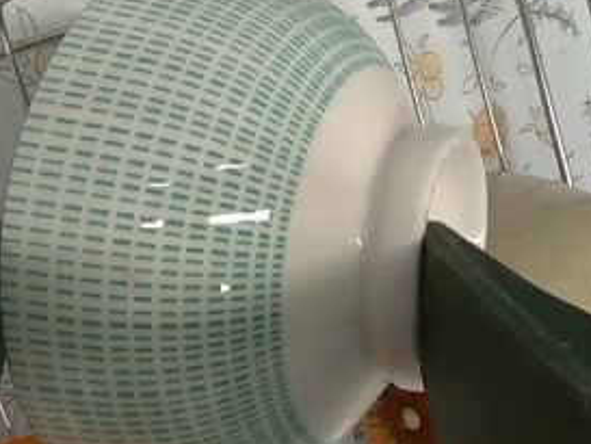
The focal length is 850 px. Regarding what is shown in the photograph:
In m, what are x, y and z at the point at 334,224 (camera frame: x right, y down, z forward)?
(0.006, 0.000, 0.130)

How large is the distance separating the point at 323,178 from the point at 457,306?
0.03m

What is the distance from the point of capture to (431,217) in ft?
0.47

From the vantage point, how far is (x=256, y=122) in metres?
0.13

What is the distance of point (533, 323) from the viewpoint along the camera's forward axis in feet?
0.33

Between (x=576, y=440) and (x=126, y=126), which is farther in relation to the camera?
(x=126, y=126)

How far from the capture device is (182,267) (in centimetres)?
12.1

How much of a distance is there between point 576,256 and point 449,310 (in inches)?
4.77

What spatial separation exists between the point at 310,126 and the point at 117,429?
0.05 meters

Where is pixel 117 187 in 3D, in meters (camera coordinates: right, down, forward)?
(-0.026, -0.005, 0.121)

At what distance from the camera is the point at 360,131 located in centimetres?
13.7

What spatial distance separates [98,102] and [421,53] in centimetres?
19.7

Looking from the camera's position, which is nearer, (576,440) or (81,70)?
(576,440)

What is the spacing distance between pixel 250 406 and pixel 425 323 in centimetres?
3.2

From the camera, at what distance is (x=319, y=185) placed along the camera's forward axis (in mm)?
130

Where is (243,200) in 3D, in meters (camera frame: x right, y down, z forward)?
(-0.008, -0.003, 0.124)

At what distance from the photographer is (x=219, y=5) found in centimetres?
13.7

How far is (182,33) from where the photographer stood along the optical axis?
13.1 cm

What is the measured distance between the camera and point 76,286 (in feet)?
0.40

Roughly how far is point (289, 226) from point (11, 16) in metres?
0.13
